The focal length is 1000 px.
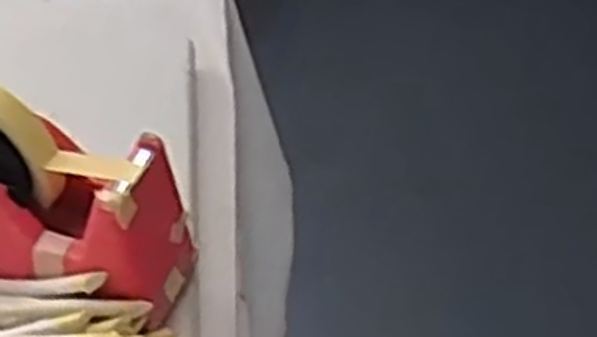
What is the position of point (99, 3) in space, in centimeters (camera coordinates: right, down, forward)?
(-16.4, -13.6, 82.9)

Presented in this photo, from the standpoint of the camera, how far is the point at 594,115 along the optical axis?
1897 millimetres

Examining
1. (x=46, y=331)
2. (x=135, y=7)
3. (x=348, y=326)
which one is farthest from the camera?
(x=348, y=326)

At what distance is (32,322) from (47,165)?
8.1 centimetres

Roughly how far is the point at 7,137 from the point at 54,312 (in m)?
0.095

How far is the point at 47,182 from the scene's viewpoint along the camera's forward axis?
0.537 meters

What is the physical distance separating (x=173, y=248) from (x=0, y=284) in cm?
9.5

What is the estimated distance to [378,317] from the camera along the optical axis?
2.079 m

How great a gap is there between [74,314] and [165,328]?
5.4cm

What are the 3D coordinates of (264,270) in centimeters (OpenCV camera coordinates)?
(-4.5, 13.2, 129.5)

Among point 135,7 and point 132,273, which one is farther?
point 135,7

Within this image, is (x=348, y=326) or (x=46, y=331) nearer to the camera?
(x=46, y=331)

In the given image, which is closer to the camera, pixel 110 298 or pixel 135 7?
pixel 110 298

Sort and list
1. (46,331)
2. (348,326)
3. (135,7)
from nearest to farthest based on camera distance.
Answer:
(46,331) → (135,7) → (348,326)

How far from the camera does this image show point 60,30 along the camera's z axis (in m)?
0.825

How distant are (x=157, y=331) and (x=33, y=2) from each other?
39.4cm

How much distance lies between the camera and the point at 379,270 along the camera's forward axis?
2088mm

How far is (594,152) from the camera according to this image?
76.76 inches

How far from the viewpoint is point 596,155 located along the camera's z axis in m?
1.977

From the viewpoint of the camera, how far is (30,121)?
1.698ft

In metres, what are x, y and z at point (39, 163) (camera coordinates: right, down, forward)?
(-0.135, -0.002, 0.524)

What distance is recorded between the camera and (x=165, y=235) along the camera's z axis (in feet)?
1.786

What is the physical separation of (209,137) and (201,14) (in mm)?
102
